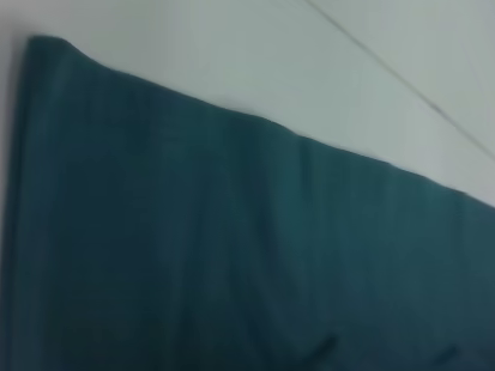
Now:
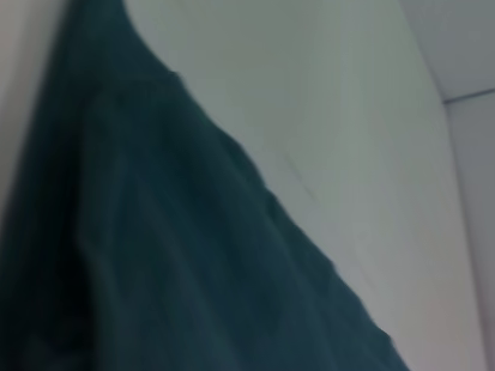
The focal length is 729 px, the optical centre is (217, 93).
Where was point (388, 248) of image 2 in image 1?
[469, 71]
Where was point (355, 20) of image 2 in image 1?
out of view
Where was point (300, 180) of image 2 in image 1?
[346, 37]
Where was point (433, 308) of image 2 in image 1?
out of view
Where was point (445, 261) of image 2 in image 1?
out of view
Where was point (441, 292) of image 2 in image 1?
out of view
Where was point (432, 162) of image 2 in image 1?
out of view
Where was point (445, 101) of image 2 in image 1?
out of view
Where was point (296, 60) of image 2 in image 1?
out of view
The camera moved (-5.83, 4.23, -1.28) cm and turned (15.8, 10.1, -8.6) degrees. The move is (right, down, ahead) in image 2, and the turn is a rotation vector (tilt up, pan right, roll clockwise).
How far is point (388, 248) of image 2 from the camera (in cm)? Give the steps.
Match in image 1: (469, 71)
Lens distortion: small
With the camera's turn undone = (469, 71) rotated by (-15.8, -10.1, 8.6) degrees = (323, 301)
Shift in x = 323 - 388 = -65 px
Pixels from centre = 323 - 217 = 106 px
Depth = (focal length · move right - pixels from centre · move ahead) / shift = (729 · (-5.83) - 106 · (-1.28)) / (-65) = (-4250.07 - (-135.68)) / (-65) = -4114.39 / (-65) = 63.3 cm
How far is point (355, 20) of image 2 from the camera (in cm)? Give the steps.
Match in image 1: out of view, so can't triangulate
Depth by eye ≈ 74.7 cm
